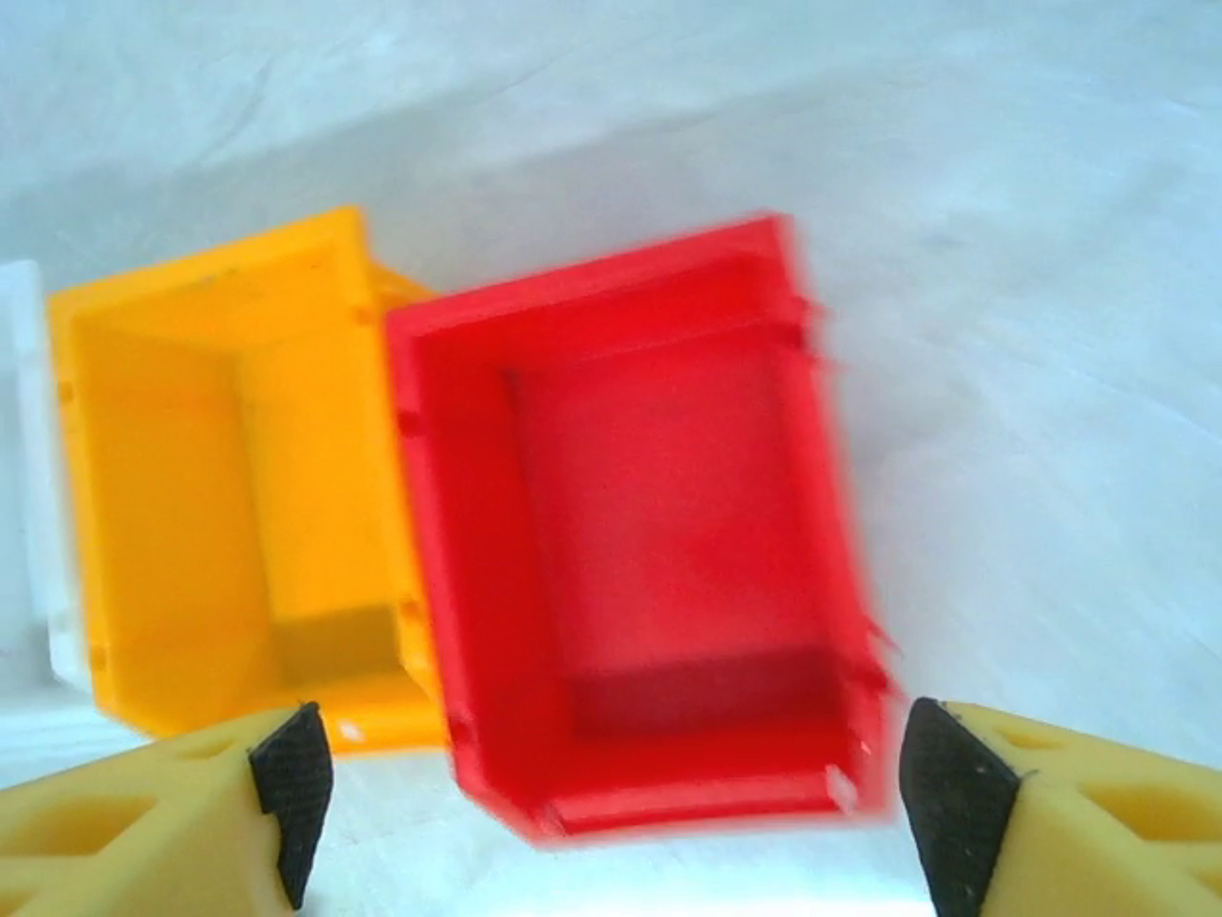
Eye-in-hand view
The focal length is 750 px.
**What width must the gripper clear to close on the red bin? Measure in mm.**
118

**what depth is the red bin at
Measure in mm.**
279

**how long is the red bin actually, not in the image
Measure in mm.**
172

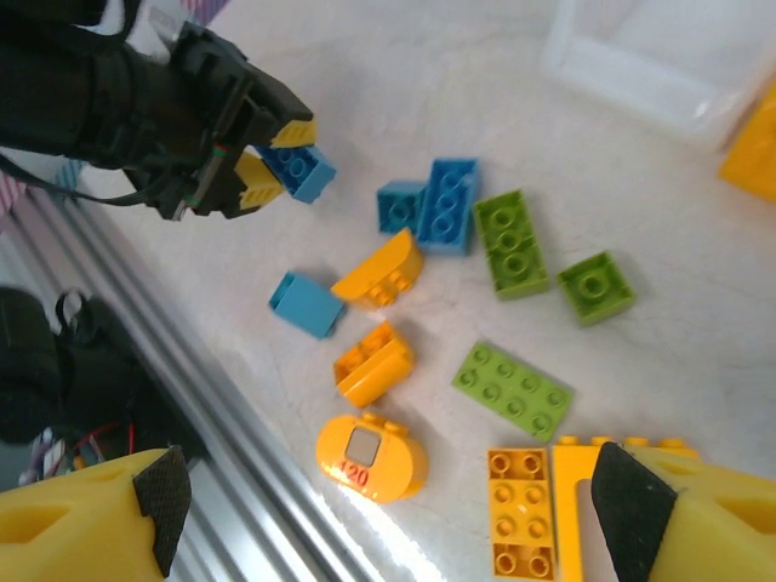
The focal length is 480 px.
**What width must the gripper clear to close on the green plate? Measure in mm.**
34

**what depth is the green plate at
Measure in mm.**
275

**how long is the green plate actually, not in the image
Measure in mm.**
63

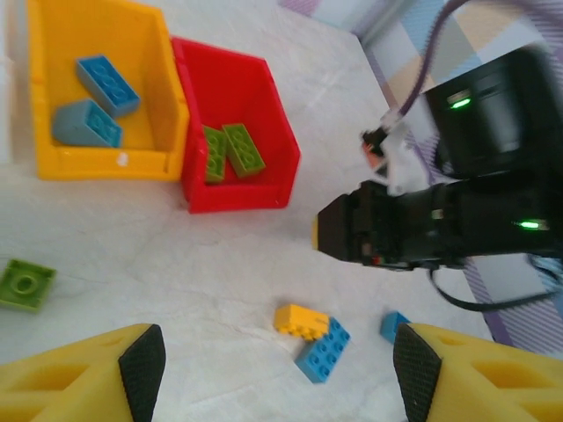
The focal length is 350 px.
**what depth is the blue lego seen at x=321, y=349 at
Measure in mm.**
352

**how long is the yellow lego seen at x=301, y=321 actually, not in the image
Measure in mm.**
57

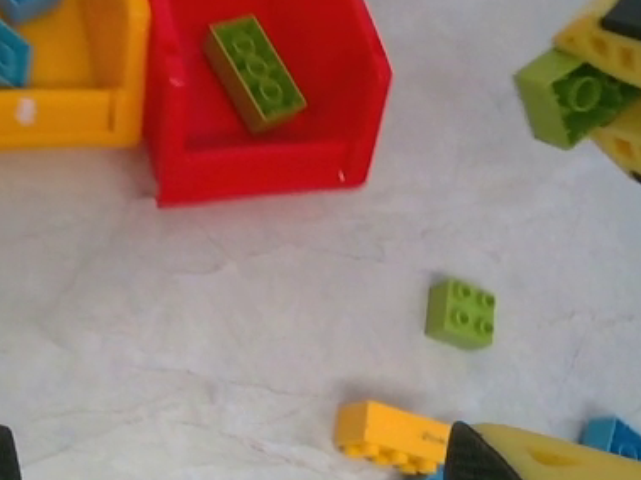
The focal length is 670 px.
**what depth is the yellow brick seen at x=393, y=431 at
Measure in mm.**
315

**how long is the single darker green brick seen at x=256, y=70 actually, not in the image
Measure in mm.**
69

